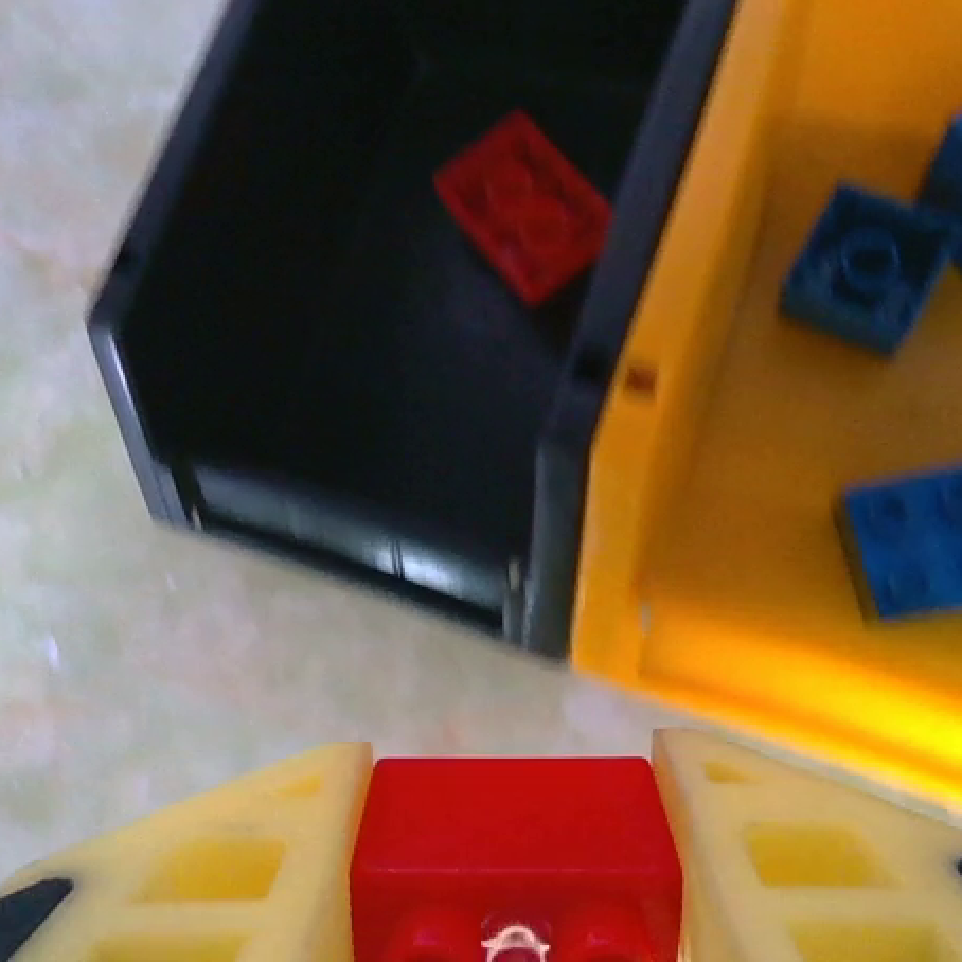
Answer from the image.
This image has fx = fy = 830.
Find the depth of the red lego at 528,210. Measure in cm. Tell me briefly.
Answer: From where the picture was taken, the red lego at 528,210 is about 22.7 cm away.
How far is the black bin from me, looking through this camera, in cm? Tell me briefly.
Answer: The z-distance from the camera to the black bin is 25.1 cm.
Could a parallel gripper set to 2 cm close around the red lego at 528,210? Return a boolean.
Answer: False
